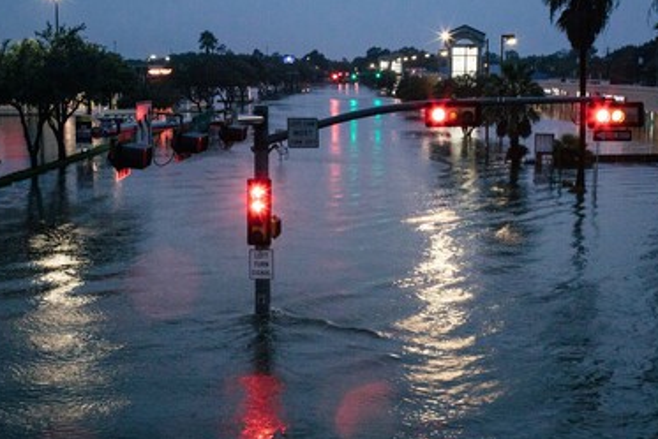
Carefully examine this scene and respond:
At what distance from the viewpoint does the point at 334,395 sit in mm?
17169

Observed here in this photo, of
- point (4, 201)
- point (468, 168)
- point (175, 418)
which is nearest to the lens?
point (175, 418)

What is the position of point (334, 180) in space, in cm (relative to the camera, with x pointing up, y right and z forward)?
(197, 26, 4976)

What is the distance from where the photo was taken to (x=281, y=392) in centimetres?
1734

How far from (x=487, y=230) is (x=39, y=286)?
15981 mm

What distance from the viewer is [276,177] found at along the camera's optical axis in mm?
51132

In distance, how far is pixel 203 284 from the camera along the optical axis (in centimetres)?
2552

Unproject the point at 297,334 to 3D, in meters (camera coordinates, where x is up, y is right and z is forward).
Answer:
(-2.45, -0.68, 21.06)

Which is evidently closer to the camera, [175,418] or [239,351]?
[175,418]

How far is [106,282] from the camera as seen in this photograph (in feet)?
84.2

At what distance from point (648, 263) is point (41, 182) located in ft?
103

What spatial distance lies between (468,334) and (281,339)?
13.2 feet

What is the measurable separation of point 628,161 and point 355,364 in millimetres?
47694

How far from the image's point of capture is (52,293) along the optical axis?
80.3 feet

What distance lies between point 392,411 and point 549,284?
10796mm

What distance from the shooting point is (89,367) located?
1855 cm

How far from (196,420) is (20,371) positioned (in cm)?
440

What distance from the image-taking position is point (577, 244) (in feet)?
105

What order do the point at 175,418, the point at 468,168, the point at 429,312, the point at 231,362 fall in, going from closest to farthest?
1. the point at 175,418
2. the point at 231,362
3. the point at 429,312
4. the point at 468,168

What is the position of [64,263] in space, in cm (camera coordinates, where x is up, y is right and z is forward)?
(-127, -763, 2825)

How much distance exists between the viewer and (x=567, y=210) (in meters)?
39.7

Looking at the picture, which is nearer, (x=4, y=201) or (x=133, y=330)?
(x=133, y=330)

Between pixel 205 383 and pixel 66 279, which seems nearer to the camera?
pixel 205 383
